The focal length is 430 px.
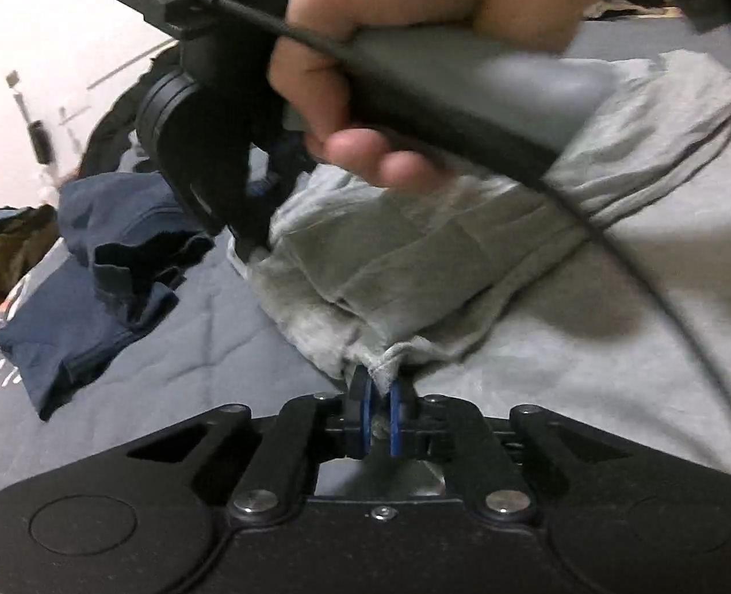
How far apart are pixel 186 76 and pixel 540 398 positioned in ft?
0.552

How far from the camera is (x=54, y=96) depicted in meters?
1.238

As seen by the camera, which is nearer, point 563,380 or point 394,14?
point 394,14

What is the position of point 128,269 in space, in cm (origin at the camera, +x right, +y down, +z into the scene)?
(-16.2, -1.7, 26.2)

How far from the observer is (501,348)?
0.529 ft

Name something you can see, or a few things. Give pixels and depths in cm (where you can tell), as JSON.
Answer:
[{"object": "black cable", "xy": [659, 296]}, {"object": "grey garment", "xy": [429, 261], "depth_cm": 17.9}, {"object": "navy garment", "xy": [101, 261], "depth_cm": 25.0}, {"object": "blue-grey bed cover", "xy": [233, 353], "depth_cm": 21.4}]

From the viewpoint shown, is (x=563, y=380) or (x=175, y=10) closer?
(x=175, y=10)

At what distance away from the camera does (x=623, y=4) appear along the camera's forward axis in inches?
26.95

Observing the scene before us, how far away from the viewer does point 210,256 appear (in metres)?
0.315

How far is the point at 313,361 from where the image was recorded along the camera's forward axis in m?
0.182

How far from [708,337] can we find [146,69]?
1696mm

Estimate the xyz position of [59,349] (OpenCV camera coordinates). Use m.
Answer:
(-0.227, 0.042, 0.258)

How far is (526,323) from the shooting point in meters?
0.166

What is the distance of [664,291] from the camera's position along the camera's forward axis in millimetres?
147

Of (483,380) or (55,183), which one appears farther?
(55,183)

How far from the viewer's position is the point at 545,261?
17.9 centimetres

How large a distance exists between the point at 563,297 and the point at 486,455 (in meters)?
0.115

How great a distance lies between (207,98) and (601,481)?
156 mm
